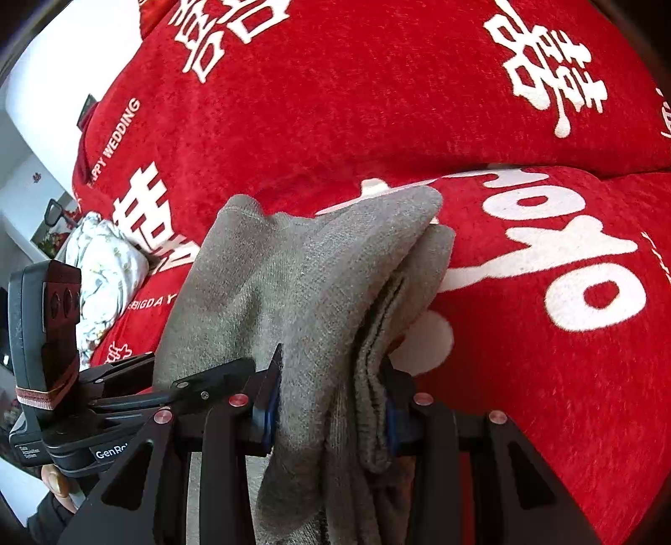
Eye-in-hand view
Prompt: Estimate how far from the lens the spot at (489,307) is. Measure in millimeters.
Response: 164

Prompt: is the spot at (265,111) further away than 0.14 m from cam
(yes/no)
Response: yes

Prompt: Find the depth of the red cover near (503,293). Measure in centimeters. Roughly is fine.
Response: 16

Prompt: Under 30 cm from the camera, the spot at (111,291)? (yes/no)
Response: no

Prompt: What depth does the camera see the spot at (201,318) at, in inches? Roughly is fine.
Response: 6

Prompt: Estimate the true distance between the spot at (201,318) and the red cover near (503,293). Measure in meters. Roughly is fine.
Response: 0.22

